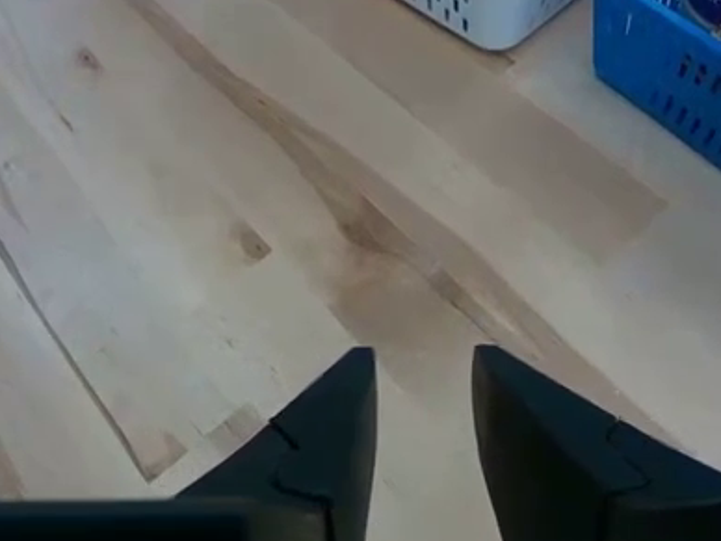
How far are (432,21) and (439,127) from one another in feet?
0.220

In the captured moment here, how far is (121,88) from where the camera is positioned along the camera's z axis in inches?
11.69

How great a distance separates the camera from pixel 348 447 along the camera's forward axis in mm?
71

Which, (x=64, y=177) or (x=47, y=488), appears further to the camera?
(x=64, y=177)

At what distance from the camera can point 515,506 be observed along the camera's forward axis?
0.084 m

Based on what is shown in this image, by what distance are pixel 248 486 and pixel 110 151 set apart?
253 mm

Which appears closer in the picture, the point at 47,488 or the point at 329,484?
the point at 329,484

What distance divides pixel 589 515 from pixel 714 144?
22.4 cm

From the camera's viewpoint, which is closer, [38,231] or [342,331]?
[342,331]

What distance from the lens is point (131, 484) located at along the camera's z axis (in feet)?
0.686

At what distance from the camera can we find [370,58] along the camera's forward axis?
0.291m

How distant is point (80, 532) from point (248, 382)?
0.191m

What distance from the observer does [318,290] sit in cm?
23.7

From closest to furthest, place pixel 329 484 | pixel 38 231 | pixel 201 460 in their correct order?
pixel 329 484, pixel 201 460, pixel 38 231

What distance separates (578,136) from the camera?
259 millimetres

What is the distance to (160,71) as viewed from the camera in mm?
300

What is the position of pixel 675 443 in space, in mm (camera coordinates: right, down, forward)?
(106, 58, 198)

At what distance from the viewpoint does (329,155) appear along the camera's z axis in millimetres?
267

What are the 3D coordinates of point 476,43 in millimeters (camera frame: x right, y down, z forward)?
(54, -106, 281)

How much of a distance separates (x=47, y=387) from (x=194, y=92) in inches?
5.84

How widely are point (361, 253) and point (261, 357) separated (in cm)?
5.7

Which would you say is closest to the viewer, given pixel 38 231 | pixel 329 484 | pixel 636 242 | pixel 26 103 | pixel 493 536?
pixel 329 484

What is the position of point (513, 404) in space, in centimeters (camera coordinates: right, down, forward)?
(2.1, 1.9, 8.3)
